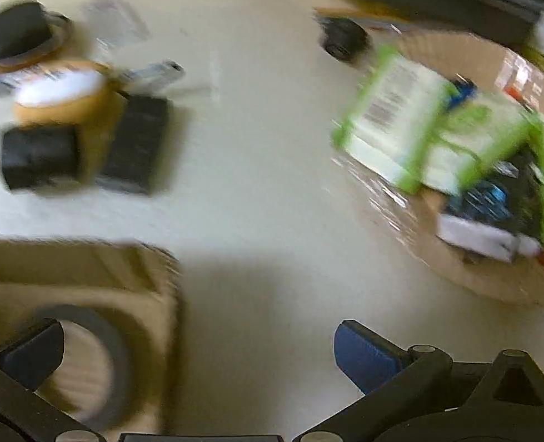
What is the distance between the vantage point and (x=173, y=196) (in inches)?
9.82

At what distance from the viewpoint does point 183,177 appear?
0.255 meters

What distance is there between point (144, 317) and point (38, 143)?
0.120 metres

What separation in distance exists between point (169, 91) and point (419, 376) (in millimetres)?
258

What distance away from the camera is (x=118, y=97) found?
0.265 m

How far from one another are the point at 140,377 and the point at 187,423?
36 mm

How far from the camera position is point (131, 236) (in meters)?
0.236

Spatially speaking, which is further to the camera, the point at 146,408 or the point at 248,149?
the point at 248,149

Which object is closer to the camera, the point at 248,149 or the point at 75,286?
the point at 75,286

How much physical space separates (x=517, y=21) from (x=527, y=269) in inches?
7.93

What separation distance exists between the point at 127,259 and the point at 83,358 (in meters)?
0.066

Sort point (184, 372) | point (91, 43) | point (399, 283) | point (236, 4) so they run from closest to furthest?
point (184, 372), point (399, 283), point (91, 43), point (236, 4)

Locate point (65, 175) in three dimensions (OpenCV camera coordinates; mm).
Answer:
(-121, -28, 223)

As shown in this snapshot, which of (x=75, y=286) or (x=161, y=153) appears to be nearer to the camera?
(x=75, y=286)

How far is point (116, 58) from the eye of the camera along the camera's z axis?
0.291 meters

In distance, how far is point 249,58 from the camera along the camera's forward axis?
30.2 cm

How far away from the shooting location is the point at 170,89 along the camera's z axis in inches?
11.11

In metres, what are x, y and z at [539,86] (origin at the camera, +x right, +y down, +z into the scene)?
(0.238, -0.113, 0.295)

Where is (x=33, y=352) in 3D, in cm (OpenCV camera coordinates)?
(-6.2, 3.6, 9.4)

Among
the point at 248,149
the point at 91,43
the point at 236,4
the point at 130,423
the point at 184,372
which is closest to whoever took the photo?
the point at 130,423

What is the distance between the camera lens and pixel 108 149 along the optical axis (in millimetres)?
239

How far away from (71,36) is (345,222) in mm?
264

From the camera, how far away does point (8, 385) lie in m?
0.063
